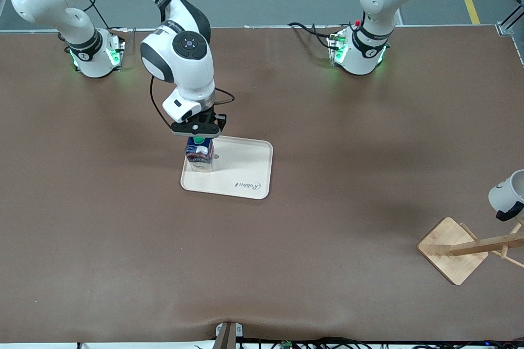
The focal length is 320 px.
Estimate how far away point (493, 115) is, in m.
1.198
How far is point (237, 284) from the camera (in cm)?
100.4
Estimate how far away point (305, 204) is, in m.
1.083
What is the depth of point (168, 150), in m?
1.164
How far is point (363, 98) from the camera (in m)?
1.228
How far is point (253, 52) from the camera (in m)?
1.303
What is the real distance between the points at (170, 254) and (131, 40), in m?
0.895
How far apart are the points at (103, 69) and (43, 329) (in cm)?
92.3
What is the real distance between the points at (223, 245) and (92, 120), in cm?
68.3
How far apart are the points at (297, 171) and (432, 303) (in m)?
0.567
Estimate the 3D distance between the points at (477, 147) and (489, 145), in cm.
3.8
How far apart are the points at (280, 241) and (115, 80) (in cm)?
88.6
